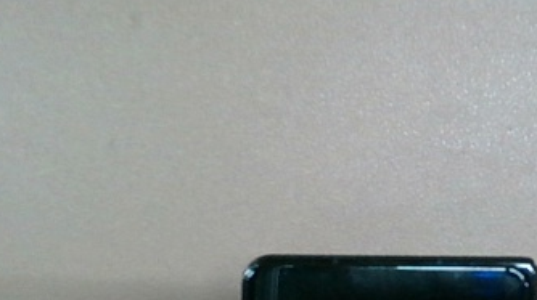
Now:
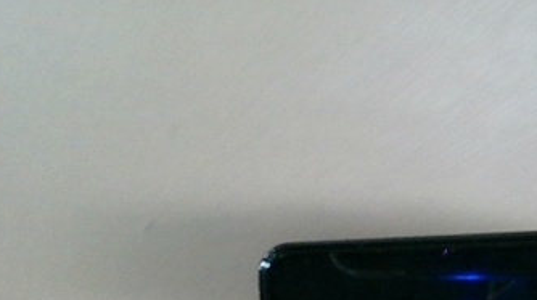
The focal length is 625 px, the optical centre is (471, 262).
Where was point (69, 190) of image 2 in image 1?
[13, 115]
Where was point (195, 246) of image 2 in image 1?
[168, 164]
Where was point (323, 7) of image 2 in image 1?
out of view
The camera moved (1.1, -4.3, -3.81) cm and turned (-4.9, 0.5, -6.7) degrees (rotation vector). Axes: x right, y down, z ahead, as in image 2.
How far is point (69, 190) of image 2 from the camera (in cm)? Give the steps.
In image 1: (13, 115)
Lens distortion: too large to triangulate
Estimated depth ≈ 19.4 cm
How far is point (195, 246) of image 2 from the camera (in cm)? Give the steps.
In image 1: (168, 164)
Lens distortion: small
Without the rotation = (168, 164) rotated by (4.9, -0.5, 6.7) degrees = (172, 72)
Shift in y = 72 - 246 = -174 px
Pixels from centre = 72 - 262 = -190 px
Depth = (focal length * move down - pixels from centre * move ahead) / shift = (625 * (-4.3) - (-190) * (-3.81)) / (-174) = (-2687.5 - 723.9) / (-174) = -3411.4 / (-174) = 19.6 cm
